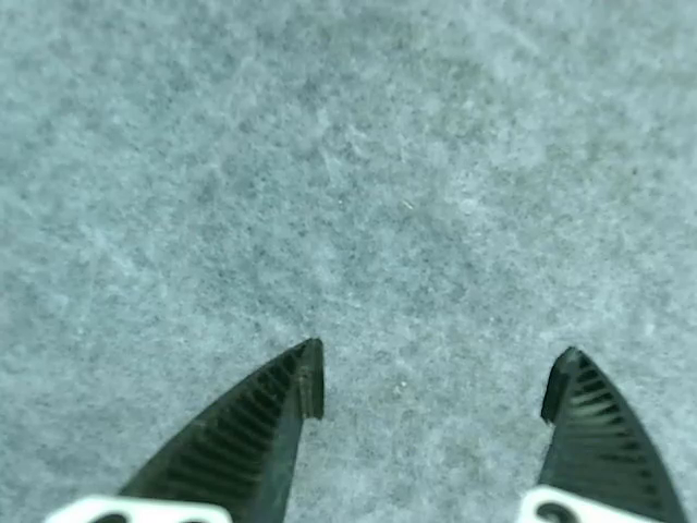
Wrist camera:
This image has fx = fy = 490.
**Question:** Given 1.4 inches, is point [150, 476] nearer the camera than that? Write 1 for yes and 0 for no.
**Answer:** 0

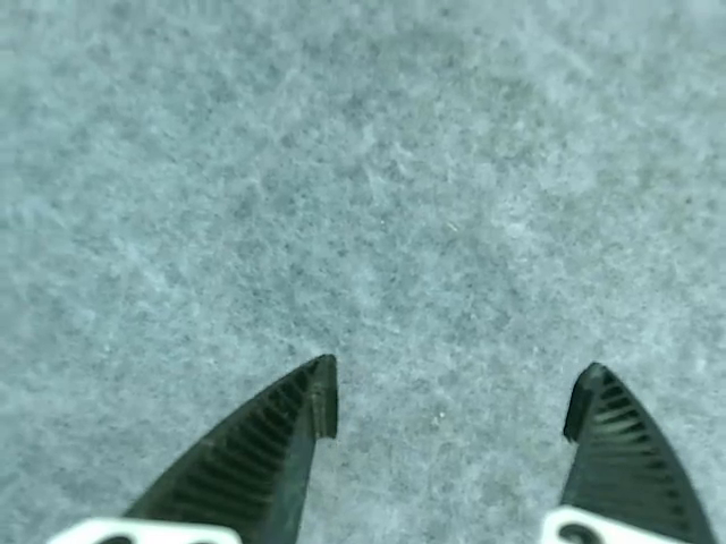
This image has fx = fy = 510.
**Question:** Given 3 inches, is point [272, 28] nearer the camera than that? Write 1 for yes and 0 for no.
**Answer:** 0

